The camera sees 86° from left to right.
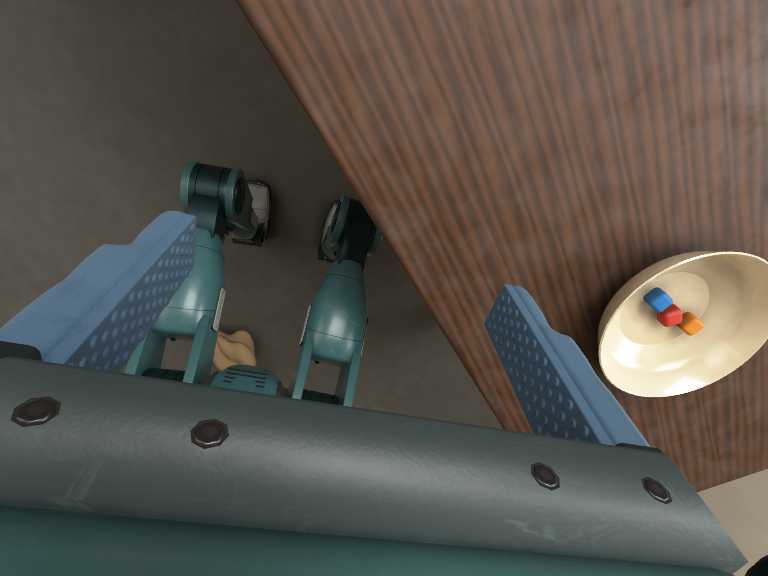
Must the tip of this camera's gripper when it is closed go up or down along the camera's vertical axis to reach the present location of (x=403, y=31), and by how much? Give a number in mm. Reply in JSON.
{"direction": "up", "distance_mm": 249}

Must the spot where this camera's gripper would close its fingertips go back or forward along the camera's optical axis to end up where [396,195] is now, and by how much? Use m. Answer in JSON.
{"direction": "forward", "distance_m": 0.344}

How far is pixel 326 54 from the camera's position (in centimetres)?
41.7

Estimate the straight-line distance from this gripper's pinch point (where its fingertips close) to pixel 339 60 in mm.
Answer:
352

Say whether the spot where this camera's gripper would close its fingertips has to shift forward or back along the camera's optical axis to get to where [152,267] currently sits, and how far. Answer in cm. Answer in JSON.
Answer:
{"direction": "back", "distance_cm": 4.5}

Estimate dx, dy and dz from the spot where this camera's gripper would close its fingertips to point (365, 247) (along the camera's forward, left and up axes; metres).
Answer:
(0.657, 0.025, 0.074)

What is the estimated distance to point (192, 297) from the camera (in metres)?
0.688

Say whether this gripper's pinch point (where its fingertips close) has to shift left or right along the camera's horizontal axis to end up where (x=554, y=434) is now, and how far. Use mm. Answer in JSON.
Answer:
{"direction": "right", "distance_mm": 57}

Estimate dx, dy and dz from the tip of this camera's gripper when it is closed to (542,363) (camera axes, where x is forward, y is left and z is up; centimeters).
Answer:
(-3.0, -5.7, -2.7)

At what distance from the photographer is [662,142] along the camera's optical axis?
482mm

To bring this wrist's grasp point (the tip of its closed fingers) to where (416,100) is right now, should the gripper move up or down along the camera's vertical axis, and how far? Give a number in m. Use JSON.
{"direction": "up", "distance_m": 0.196}

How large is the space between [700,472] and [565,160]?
74.6 cm

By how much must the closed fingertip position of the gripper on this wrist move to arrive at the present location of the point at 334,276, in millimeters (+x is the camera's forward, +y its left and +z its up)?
(620, 81, 17)

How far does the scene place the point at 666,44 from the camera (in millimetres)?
430

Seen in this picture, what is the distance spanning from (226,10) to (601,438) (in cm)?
123.3

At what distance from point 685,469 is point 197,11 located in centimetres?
147.9

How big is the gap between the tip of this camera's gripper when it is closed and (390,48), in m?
0.356

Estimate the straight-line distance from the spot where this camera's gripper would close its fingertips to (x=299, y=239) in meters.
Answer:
1.212

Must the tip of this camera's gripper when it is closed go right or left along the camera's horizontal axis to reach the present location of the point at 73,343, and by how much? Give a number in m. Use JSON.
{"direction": "left", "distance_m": 0.048}

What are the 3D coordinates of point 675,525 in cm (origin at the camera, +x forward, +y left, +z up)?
(6.4, -4.5, -3.6)
